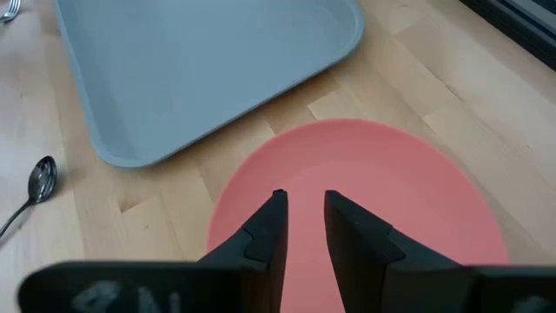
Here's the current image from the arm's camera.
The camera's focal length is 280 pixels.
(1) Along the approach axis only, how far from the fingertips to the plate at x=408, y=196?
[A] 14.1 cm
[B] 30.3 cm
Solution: A
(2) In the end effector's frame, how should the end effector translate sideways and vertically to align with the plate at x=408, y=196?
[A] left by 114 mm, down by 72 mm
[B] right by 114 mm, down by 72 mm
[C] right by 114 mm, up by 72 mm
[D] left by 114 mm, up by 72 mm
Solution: B
